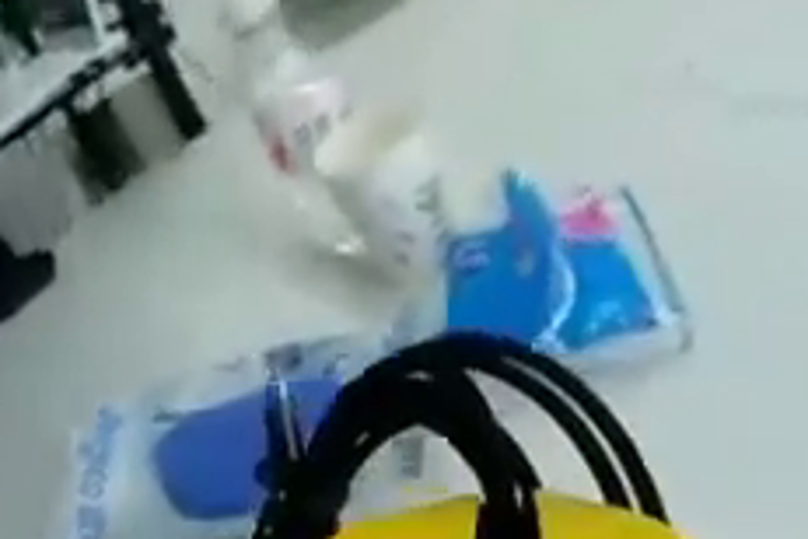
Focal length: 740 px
Where the plastic bottle seen at (295, 99) currently is, that's where the paper cup seen at (372, 166) should go; what's the move in the camera's left/right, up/down and forward/back directions? Answer in millimetres. Roughly is fine. 52 to the left, then 38 up, then 42 forward
Hey, can you tell me if the paper cup seen at (372, 166) is narrower than 100 mm? Yes or no? yes
